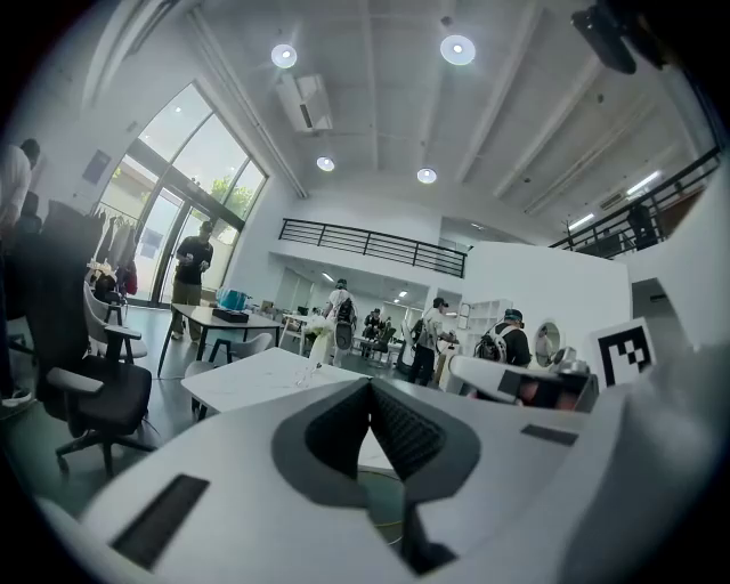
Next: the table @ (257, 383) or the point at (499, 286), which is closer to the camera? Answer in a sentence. The table @ (257, 383) is closest.
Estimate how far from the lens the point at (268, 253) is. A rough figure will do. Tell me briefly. 5.0 meters, roughly.
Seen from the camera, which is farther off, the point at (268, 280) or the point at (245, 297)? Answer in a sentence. The point at (268, 280) is the more distant one.
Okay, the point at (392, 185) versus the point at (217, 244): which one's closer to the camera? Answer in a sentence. The point at (217, 244) is closer.
